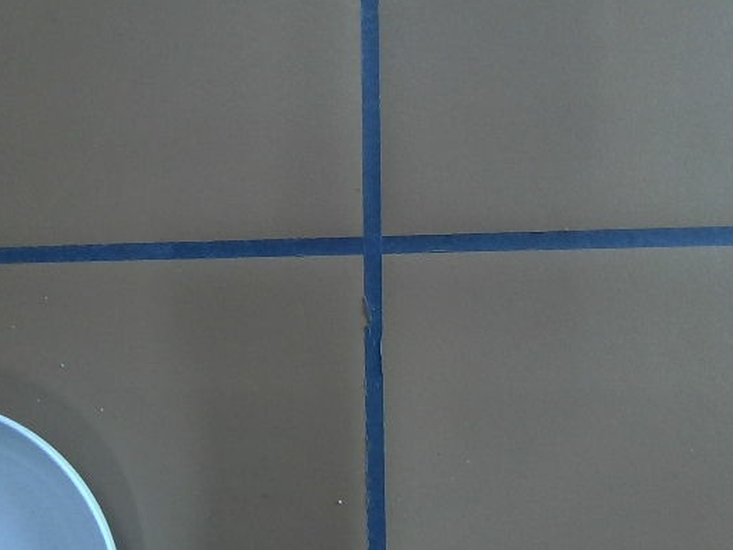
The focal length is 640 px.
**Is the point at (27, 47) in excess of 20 in from the lens?**
no

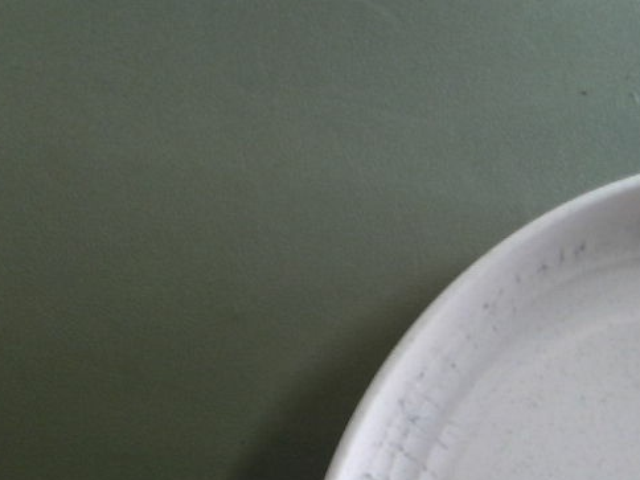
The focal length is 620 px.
**Is the point at (216, 23) in excess of 3.1 in from the lens?**
yes

